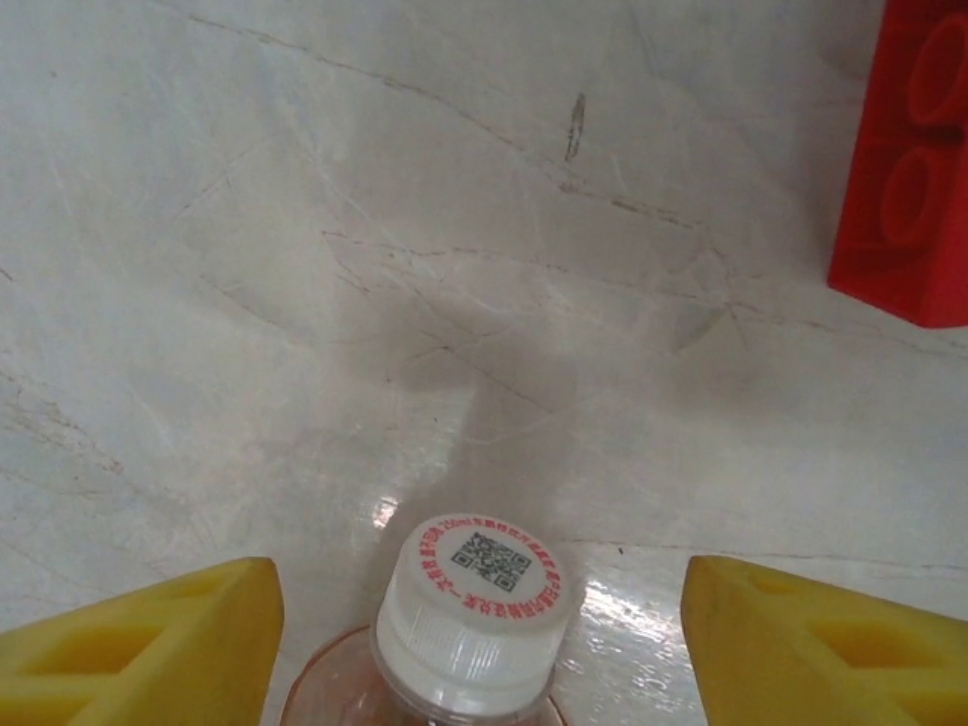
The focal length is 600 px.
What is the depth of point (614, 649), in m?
0.132
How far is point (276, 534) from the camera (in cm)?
13.9
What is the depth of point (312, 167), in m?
0.113
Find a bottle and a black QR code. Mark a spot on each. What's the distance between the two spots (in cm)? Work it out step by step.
Bottle: pixel (459, 651), depth ~ 8.7 cm
Black QR code: pixel (502, 566), depth ~ 9.8 cm
Difference across the image ~ 1.1 cm
Depth difference = 9.8 - 8.7 = 1.1 cm
Straight-line distance = sqrt(difference across the image**2 + depth difference**2) = sqrt(1.1**2 + 1.1**2) = 1.6 cm
